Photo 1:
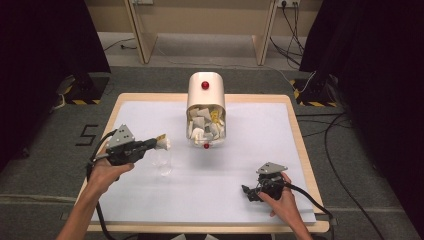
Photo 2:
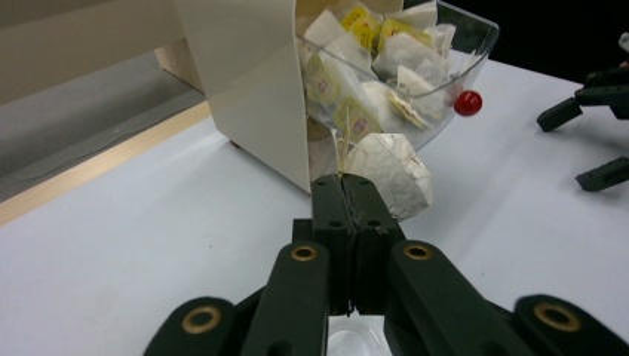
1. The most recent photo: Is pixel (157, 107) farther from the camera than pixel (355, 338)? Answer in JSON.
{"value": true}
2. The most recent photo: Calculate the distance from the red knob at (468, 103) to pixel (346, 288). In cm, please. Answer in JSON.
{"value_cm": 17.4}
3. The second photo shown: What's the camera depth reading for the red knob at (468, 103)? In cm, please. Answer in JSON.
{"value_cm": 20.8}
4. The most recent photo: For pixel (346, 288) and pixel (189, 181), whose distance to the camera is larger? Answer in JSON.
{"value": "pixel (189, 181)"}
